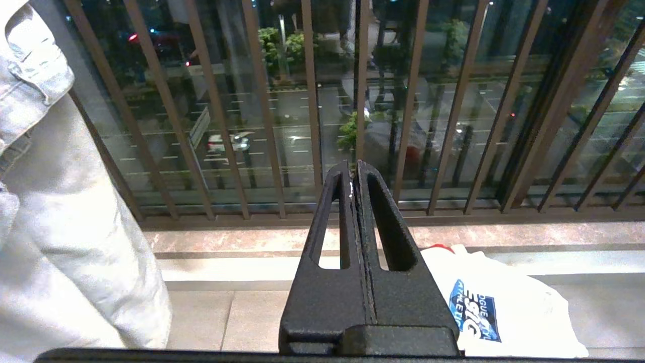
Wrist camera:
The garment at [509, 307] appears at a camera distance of 86.5 cm.
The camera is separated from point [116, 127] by 96.7 cm.
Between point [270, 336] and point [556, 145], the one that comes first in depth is point [556, 145].
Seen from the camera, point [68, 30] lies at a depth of 78.2 cm.
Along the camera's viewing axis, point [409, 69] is 81.6 cm out.
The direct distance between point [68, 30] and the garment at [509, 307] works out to 129.6 cm.
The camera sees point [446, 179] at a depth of 109.1 cm.
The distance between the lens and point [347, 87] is 85.5 cm.
